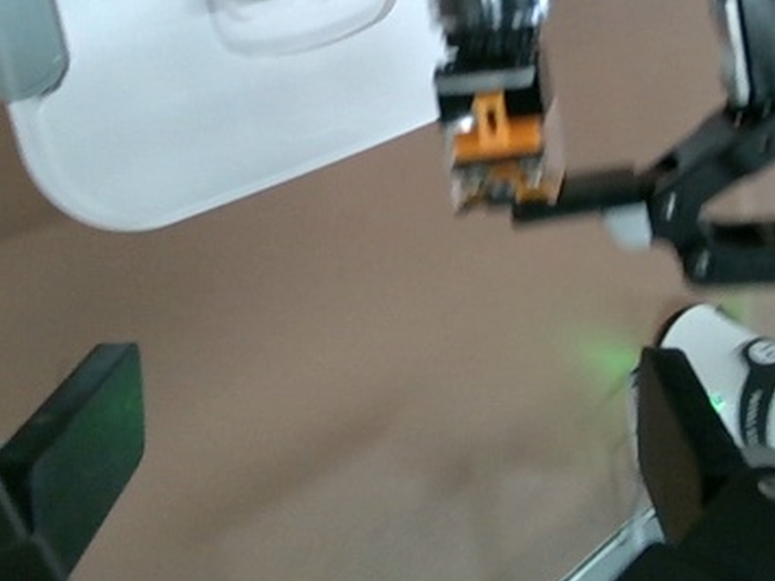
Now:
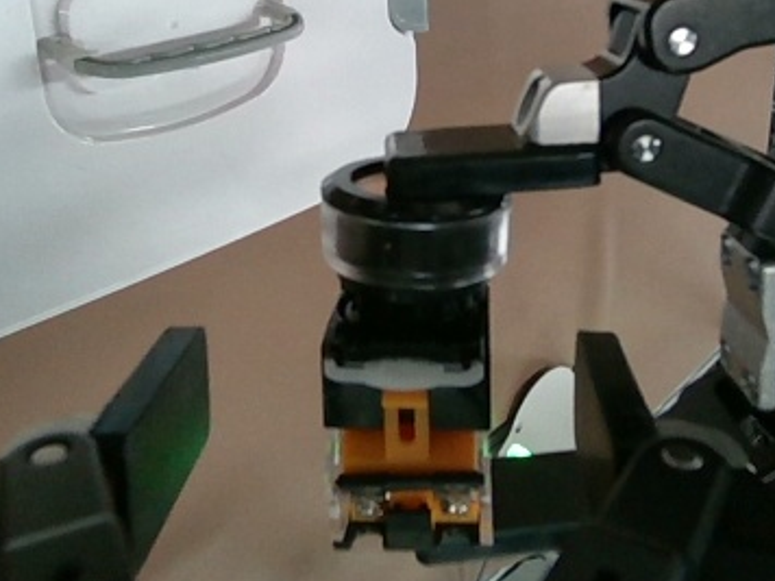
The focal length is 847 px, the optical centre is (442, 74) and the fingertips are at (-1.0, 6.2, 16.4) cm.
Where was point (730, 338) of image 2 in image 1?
[721, 73]
